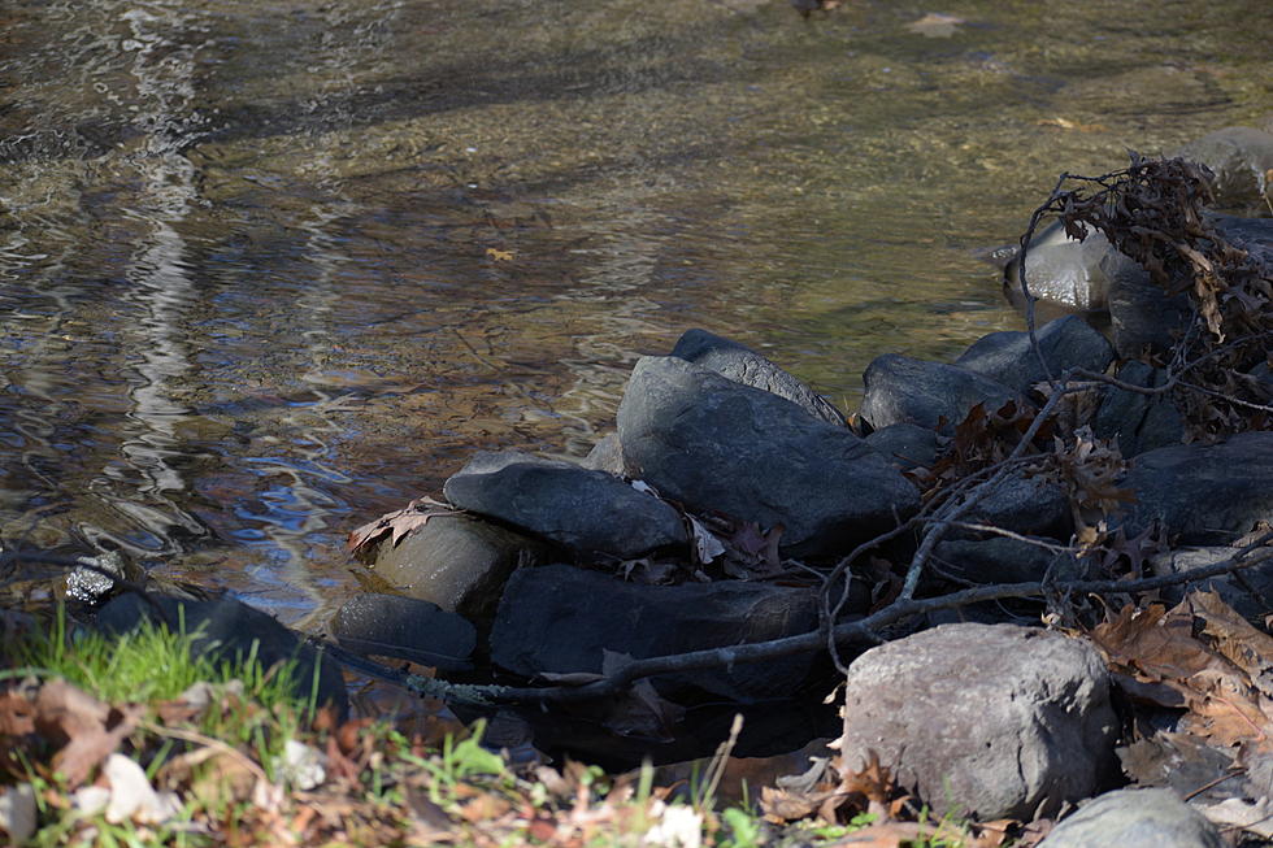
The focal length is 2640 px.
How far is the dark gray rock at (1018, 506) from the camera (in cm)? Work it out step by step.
Endpoints: (965, 518), (1072, 522)
Actual span ~ 39.3 cm
Span in pixels = sqrt((1072 - 965)**2 + (522 - 518)**2) = 107 px
Depth = focal length * actual span / span in pixels = 2640 * 39.3 / 107 = 969.6 cm
